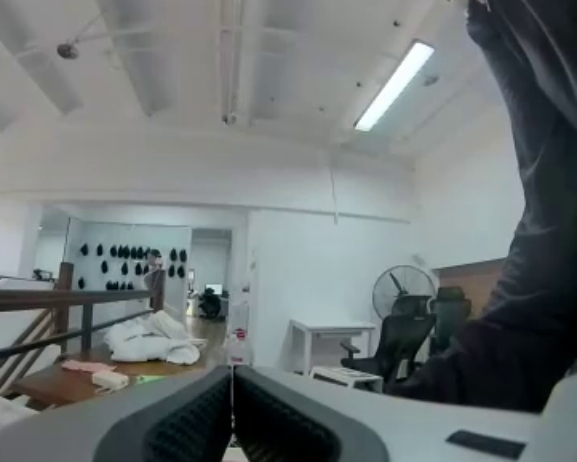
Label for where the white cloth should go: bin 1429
If you stretched a string from pixel 45,191 straight to pixel 374,197, how long would it be (meters)?
4.90 meters
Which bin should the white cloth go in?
The white cloth should go in bin 1429.
what's the real distance the strip light at 392,87 to the white ceiling at 122,39
[meters]
2.73 meters
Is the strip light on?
Yes, the strip light is on.
Tell me by how much pixel 334,253 is farther from the camera than pixel 272,50. [meters]
1.10 meters
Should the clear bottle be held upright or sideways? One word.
Upright
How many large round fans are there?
There is one large round fan.
